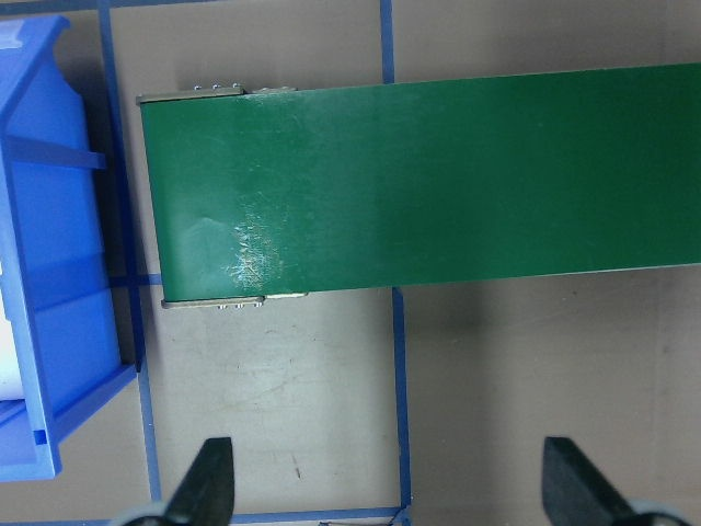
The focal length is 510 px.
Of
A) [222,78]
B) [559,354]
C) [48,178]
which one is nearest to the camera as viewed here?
[48,178]

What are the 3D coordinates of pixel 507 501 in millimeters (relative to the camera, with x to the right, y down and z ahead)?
(149, 228, 489)

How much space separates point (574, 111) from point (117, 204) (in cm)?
38.6

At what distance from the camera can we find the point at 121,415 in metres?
0.478

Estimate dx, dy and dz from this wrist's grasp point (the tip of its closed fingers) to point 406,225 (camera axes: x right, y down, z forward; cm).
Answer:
(2.8, -8.8, 22.6)

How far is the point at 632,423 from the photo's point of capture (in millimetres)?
478

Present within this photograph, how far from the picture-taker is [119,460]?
1.589 ft

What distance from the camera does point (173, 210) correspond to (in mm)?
386

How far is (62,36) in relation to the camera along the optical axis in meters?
0.435

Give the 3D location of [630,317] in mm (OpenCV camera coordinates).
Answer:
(254, 48, 465)

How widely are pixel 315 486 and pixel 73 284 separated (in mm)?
283

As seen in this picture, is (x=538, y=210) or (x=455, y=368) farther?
(x=455, y=368)

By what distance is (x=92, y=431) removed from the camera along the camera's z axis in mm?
480

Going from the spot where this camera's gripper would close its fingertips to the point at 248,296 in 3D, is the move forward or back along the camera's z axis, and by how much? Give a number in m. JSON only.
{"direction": "forward", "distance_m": 0.233}

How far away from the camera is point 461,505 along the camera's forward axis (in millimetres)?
489

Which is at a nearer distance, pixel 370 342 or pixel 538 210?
pixel 538 210

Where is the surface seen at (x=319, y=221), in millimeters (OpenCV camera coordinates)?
(-26, -33, 386)

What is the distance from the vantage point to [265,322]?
467mm

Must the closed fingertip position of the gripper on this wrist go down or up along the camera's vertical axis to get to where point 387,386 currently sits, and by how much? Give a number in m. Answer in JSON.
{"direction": "down", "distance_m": 0.056}

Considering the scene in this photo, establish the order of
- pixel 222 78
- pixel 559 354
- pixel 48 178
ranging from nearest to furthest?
pixel 48 178 → pixel 222 78 → pixel 559 354

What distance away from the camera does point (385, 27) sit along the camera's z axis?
43.3 centimetres

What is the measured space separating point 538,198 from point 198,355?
0.325 m

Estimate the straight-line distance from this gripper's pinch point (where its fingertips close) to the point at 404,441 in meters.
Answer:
0.341

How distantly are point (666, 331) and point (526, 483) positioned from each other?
0.194 meters

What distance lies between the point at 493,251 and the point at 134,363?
0.337 metres

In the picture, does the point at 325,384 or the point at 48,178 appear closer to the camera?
the point at 48,178

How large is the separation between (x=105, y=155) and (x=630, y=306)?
1.610ft
